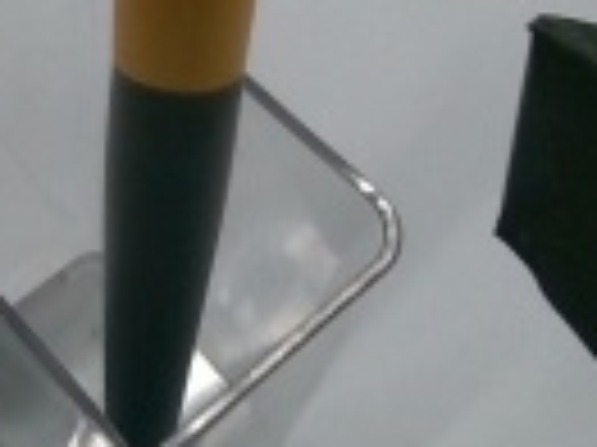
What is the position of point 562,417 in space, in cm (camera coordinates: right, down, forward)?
(5.3, 3.9, 21.1)

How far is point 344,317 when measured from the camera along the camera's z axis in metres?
0.12

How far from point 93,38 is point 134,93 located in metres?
0.04

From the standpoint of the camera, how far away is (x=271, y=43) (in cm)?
24.7

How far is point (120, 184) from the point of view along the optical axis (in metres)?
0.12

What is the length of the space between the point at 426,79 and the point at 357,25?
2.3 centimetres

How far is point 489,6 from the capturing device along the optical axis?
0.27 metres

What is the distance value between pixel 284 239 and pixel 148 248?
2.3cm

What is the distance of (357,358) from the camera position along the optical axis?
20.9cm

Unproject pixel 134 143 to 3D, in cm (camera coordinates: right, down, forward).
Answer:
(-2.0, -1.0, 11.8)

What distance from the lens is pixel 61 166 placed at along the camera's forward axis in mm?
177

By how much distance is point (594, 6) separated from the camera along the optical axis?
27.0 cm

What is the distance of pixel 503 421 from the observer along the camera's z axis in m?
0.21

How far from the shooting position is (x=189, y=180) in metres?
0.12

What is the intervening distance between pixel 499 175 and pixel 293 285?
0.347 feet

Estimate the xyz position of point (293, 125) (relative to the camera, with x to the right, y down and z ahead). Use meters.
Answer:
(-0.001, -0.013, 0.128)
